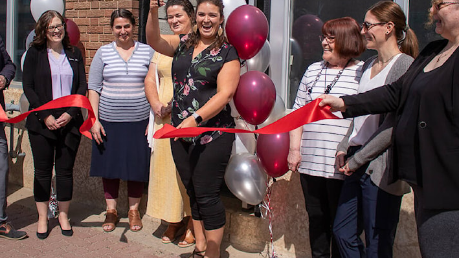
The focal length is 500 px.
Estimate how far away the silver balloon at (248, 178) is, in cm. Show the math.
Edge pixels: (247, 152), (247, 204)
Actual size ≈ 36.8 cm
Apparent size = 204 − 152 = 52 px
Distance = focal length × actual size ÷ apparent size = 500 × 36.8 ÷ 52 = 353.8 cm
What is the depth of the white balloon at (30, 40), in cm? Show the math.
Edge pixels: (34, 30), (25, 48)
Actual size ≈ 22.0 cm
Apparent size = √((34 − 25)² + (48 − 30)²) = 20 px
Distance = focal length × actual size ÷ apparent size = 500 × 22.0 ÷ 20 = 550.0 cm
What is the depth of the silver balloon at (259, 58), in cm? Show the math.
Edge pixels: (241, 73), (269, 46)
Actual size ≈ 30.8 cm
Apparent size = √((269 − 241)² + (73 − 46)²) = 39 px
Distance = focal length × actual size ÷ apparent size = 500 × 30.8 ÷ 39 = 394.9 cm
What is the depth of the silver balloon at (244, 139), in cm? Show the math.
Edge pixels: (239, 117), (236, 153)
Actual size ≈ 28.1 cm
Apparent size = √((239 − 236)² + (153 − 117)²) = 36 px
Distance = focal length × actual size ÷ apparent size = 500 × 28.1 ÷ 36 = 390.3 cm
